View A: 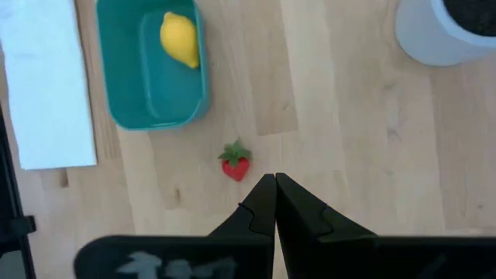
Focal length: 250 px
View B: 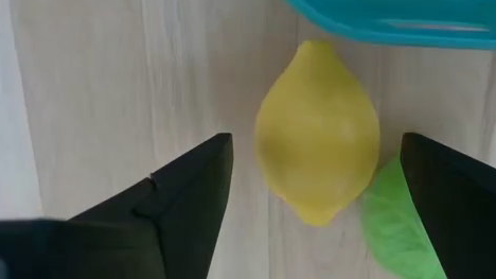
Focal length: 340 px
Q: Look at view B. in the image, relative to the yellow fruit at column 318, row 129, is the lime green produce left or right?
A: right
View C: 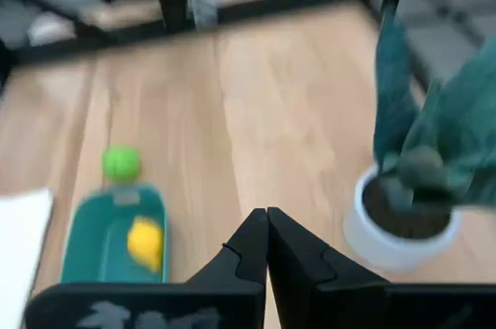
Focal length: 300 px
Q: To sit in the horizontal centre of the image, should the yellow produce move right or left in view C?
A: right
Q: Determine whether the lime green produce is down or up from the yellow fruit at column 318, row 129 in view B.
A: down
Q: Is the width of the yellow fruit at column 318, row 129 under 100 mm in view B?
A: Yes
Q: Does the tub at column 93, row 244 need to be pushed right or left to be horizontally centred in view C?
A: right
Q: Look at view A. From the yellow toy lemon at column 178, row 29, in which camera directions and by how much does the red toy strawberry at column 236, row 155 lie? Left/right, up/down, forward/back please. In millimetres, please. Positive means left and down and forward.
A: -60, 132, 25
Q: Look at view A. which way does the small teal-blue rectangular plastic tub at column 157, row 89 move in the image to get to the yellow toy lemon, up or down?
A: up
